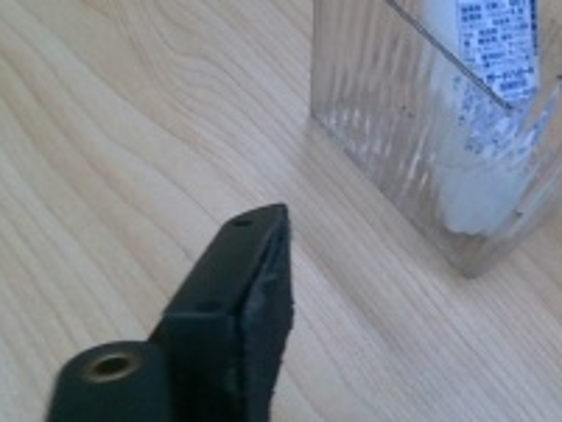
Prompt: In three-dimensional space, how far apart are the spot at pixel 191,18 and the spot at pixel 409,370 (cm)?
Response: 18 centimetres

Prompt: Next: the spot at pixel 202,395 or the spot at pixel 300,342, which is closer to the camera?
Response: the spot at pixel 202,395

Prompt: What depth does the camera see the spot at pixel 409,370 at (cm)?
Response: 20 centimetres

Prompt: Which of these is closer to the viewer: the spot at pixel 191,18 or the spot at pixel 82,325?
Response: the spot at pixel 82,325

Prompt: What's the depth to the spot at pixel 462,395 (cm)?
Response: 20 centimetres

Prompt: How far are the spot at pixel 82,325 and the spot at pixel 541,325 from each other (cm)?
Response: 16 centimetres

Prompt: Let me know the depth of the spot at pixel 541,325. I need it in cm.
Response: 21 centimetres

